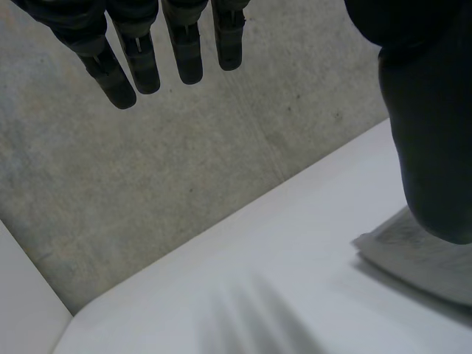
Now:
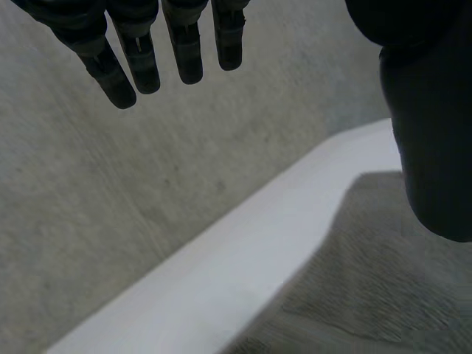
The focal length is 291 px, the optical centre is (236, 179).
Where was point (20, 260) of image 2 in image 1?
[172, 167]
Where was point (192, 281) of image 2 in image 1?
[321, 194]
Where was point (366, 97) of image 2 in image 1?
out of view
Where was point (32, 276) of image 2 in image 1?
[180, 181]
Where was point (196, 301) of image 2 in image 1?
[332, 207]
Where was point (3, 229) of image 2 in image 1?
[161, 140]
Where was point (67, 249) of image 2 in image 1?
[206, 162]
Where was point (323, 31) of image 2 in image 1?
out of view
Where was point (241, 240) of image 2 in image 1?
[369, 163]
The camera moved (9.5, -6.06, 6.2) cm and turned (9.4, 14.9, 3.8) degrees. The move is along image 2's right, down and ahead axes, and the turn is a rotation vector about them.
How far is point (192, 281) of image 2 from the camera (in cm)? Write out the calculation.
In image 1: (321, 194)
Lens distortion: small
Without the rotation = (321, 194) rotated by (-9.4, -14.9, -3.8) degrees = (246, 238)
Disparity in x = 246 - 192 = 54 px
Pixels from centre = 246 - 236 = 10 px
Depth = (focal length × move right - pixels from centre × move ahead) / disparity = (291 × 9.5 - 10 × 6.2) / 54 = (2764.5 - 62) / 54 = 2702.5 / 54 = 50.0 cm
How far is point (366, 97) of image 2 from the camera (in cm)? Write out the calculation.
In image 1: out of view, so can't triangulate
Estimated depth ≈ 108.2 cm
